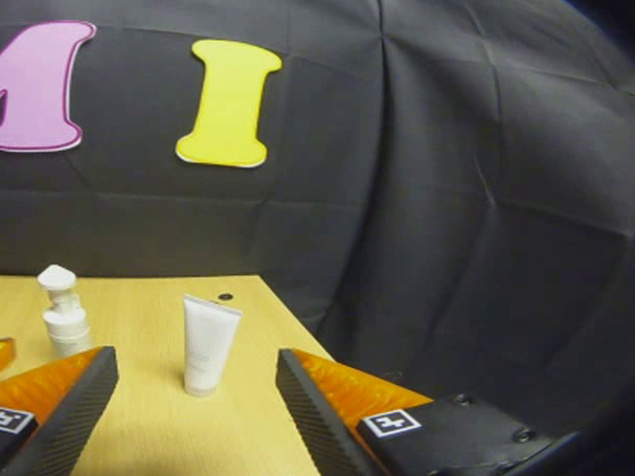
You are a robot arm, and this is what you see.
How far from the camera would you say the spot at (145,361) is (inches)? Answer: 14.0 in.
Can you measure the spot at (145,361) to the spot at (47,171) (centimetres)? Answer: 36.0 cm.
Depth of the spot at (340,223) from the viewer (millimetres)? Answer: 741 mm.
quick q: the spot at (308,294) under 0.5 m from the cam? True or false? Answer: False.
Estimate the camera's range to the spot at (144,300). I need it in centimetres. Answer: 48.6 cm.
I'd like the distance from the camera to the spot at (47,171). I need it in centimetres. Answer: 37.4 cm.
